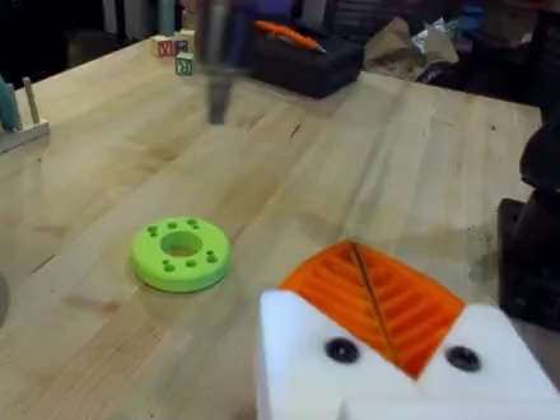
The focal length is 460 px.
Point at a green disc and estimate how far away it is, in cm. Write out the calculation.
Pixel: (181, 246)
Endpoints: (131, 255), (229, 255)
Span in the image = 229 - 131 = 98 px
True span ≈ 8.5 cm
Depth = focal length × true span / span in the image = 460 × 8.5 / 98 = 39.9 cm
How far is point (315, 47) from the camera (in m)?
0.791
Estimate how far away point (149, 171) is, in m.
0.553
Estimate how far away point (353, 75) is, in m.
0.862
